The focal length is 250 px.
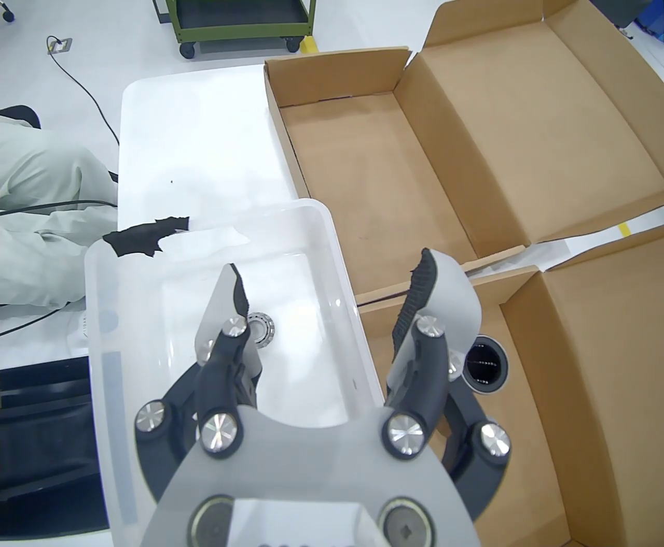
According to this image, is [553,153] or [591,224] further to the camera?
[553,153]

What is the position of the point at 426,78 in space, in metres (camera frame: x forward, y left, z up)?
(0.325, -0.138, 0.254)

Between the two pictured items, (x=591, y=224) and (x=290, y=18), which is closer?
(x=591, y=224)

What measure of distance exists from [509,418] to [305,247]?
296 mm

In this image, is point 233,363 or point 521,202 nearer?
point 233,363

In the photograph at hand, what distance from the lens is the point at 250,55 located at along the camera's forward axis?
1.178m

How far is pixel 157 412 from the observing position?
0.071 meters

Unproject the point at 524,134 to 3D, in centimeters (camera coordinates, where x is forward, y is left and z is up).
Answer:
(27.9, -23.8, 15.5)

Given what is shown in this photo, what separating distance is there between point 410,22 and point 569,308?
75.99 inches

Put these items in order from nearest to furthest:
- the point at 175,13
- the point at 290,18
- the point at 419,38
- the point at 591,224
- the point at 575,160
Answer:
the point at 591,224 → the point at 575,160 → the point at 175,13 → the point at 290,18 → the point at 419,38

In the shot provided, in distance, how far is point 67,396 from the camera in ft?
1.569

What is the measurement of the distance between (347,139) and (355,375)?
30.6 cm

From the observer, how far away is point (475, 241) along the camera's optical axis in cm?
30.6

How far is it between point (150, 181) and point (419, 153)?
0.364 metres

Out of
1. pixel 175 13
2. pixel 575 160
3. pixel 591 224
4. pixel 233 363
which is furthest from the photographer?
pixel 175 13

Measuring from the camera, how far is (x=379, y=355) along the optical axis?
270mm

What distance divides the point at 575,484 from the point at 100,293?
480mm

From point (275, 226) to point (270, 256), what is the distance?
0.067 meters

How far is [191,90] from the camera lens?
1.160 feet

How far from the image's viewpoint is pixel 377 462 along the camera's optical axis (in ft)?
0.173

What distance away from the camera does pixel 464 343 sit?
87 millimetres

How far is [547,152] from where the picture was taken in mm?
270

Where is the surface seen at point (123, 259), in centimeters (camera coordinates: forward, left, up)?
(20.6, 17.3, 0.4)
